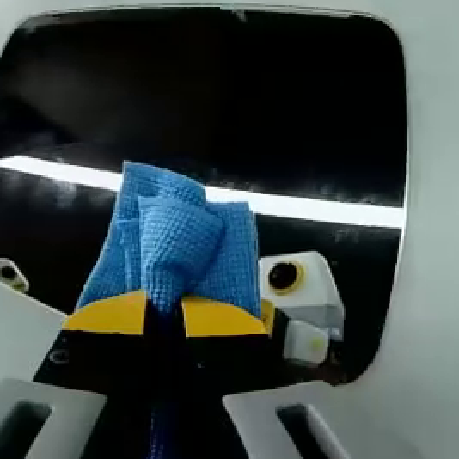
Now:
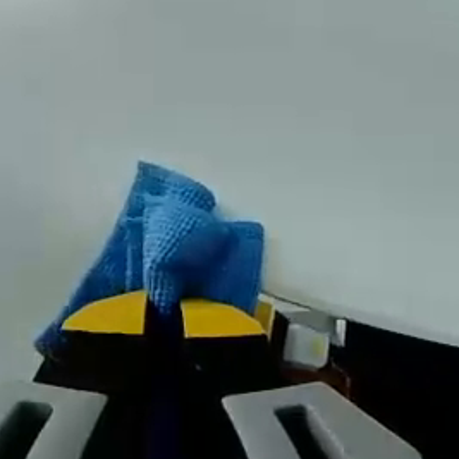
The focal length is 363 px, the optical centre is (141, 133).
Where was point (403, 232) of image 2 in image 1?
out of view
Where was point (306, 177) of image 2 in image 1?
out of view
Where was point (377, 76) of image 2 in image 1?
out of view
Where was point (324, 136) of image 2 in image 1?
out of view
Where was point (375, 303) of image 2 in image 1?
out of view
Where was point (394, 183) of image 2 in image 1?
out of view
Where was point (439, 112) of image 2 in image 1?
out of view
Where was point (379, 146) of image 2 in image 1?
out of view
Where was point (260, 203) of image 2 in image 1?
out of view
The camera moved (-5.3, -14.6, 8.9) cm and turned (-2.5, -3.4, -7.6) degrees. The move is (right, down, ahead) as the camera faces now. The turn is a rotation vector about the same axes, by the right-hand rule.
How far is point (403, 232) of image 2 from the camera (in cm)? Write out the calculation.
Match in image 1: out of view, so can't triangulate
Depth ≈ 10.9 cm
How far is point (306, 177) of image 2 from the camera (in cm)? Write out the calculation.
Match in image 1: out of view, so can't triangulate
Depth ≈ 13.3 cm
